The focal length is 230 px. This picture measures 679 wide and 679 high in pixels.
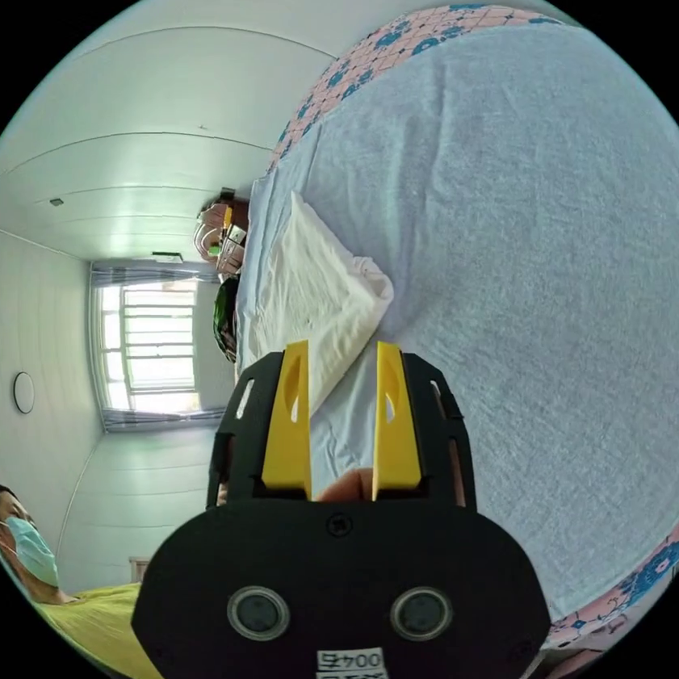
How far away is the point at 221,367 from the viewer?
12.022ft

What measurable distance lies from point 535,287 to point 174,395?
455.9cm

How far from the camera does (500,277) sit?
134mm

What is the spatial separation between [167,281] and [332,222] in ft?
12.605

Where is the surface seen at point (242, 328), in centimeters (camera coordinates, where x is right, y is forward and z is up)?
(-43.5, 96.2, 5.4)

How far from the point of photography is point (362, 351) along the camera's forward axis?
9.98 inches

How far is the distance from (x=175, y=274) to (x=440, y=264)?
3972 millimetres

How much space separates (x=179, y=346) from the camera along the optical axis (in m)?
3.294

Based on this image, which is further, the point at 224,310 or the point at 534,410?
the point at 224,310

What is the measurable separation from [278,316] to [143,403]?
14.276ft

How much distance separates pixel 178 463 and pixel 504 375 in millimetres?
4106

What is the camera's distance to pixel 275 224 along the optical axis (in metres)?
0.601

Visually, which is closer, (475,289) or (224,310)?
(475,289)

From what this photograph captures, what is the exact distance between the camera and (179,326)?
10.635 ft

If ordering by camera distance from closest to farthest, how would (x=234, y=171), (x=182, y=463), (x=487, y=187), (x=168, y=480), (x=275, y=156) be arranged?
(x=487, y=187)
(x=275, y=156)
(x=234, y=171)
(x=168, y=480)
(x=182, y=463)

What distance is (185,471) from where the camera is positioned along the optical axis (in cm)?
256.0

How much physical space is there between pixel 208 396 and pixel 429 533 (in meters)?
4.423

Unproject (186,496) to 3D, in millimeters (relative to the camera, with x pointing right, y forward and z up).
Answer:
(-2111, 2174, -2098)

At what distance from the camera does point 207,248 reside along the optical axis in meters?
2.326

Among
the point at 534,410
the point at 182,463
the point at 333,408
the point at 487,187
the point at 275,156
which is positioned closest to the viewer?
the point at 534,410

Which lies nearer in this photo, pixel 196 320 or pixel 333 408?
pixel 333 408

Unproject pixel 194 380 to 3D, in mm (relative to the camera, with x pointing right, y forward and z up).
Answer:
(-2585, 3487, -696)

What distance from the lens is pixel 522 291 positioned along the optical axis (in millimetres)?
120
